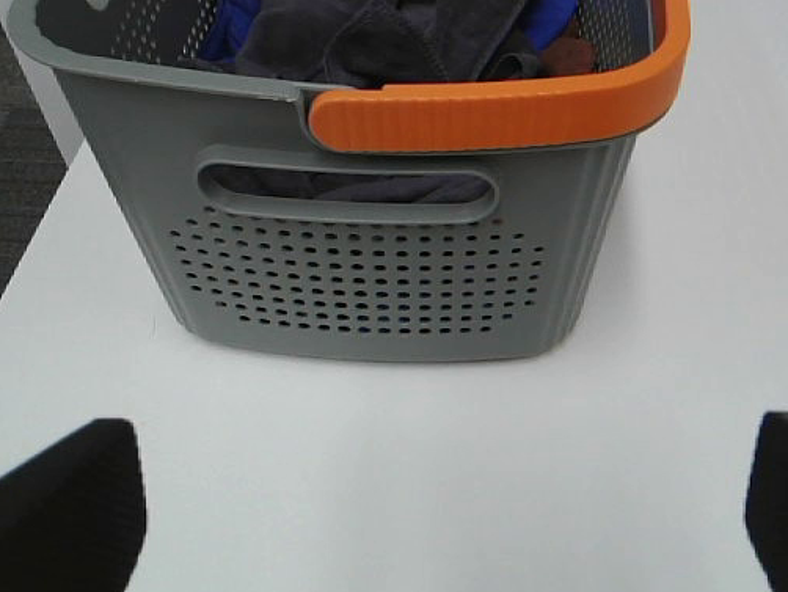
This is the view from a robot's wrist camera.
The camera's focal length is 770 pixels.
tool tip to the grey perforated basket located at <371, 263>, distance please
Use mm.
about 230 millimeters
